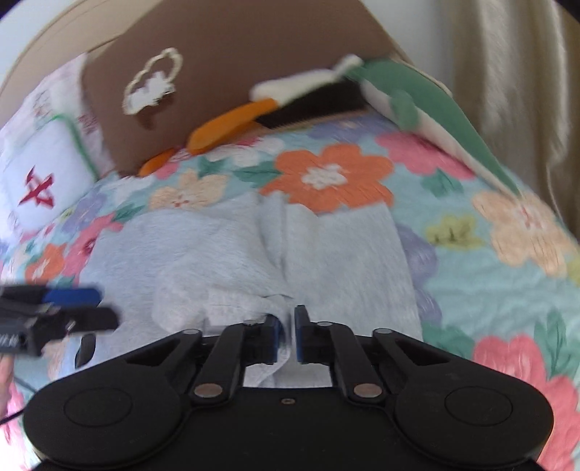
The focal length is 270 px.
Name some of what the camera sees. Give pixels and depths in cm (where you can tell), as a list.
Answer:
- white pillow (43, 174)
- brown cushion (225, 65): 39.1 cm
- grey T-shirt (217, 253): 18.6 cm

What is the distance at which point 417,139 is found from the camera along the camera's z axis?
0.349 meters

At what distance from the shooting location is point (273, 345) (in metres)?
0.100

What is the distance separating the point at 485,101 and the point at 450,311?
607 mm

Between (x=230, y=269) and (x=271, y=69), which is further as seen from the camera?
(x=271, y=69)

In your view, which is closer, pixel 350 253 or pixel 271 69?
pixel 350 253

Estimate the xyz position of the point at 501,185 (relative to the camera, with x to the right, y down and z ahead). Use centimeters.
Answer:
(26.0, -8.1, 24.5)

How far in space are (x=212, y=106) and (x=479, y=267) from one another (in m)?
0.486

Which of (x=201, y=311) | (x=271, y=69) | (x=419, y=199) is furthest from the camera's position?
(x=271, y=69)

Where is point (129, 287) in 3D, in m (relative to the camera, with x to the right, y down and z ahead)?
(-0.182, 0.040, 0.272)

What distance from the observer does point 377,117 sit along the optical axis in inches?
17.04

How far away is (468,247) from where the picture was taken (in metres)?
0.224

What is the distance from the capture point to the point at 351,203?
300 mm

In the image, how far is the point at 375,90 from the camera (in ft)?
1.233

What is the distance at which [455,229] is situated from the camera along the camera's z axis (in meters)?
0.243

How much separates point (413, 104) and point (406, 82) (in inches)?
2.30

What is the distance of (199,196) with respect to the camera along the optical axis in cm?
39.2

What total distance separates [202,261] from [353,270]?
0.419 feet
